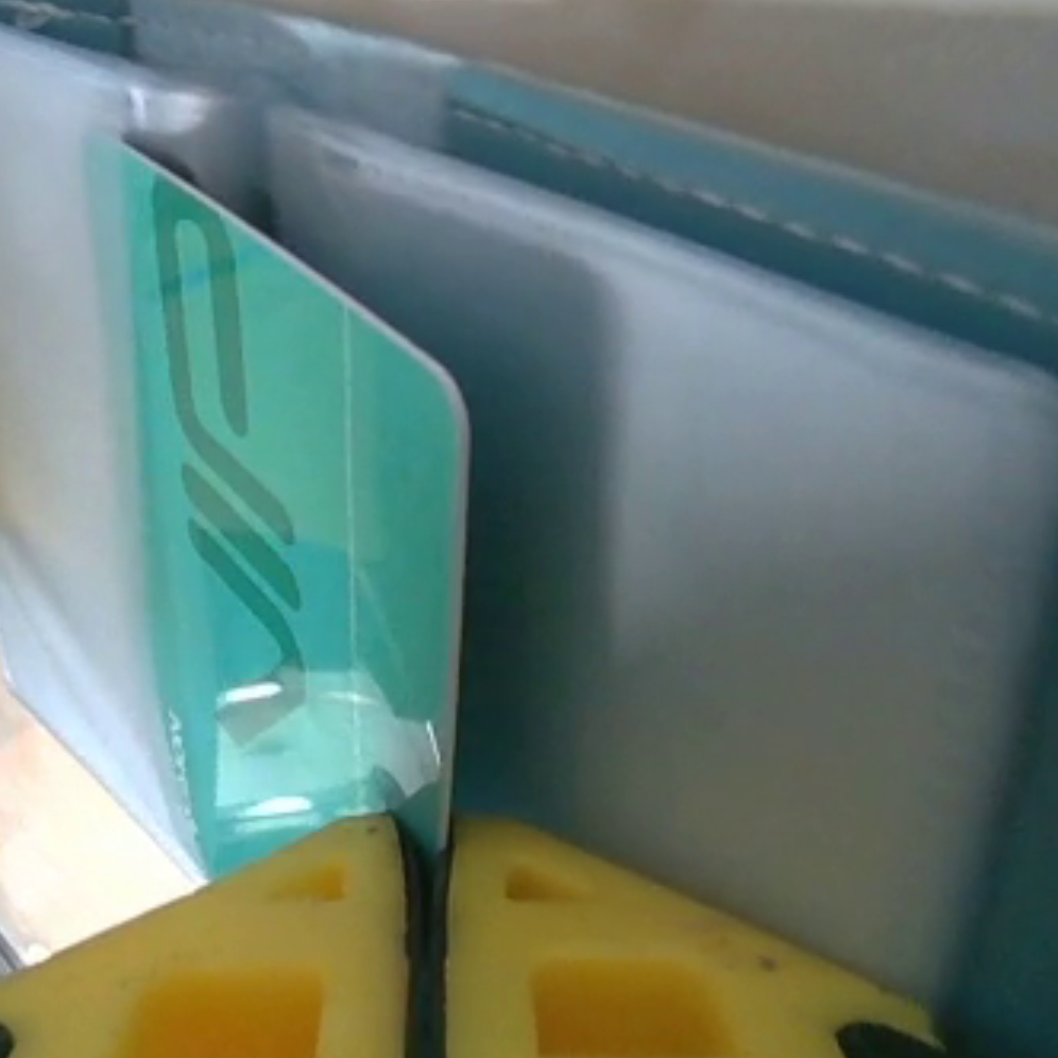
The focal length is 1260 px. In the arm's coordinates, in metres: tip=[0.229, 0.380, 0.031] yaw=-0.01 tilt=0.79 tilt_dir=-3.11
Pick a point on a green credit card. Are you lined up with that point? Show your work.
Green credit card: at (297, 527)
Going straight down, the gripper lands at: (505, 828)
Gap right in the image ≈ -0.018 m
Gap up in the image ≈ 0.022 m
Image right, in the arm's axes = (cos(yaw), sin(yaw)) = (cos(-0.01), sin(-0.01)) = (1.000, -0.010)
Image up, in the arm's axes = (-sin(yaw), cos(yaw)) = (0.010, 1.000)
Move = gap right · image right + gap up · image up = -0.018 · (1.000, -0.010) + 0.022 · (0.010, 1.000) = (-0.018, 0.022) m
Goal = tip + move = (0.229, 0.380) + (-0.018, 0.022) = (0.211, 0.402) m
Length of the move = √((-0.018)² + 0.022²) = 0.028 m
Lined up (within 0.02 m)? 0.028 ≥ 0.02, so no
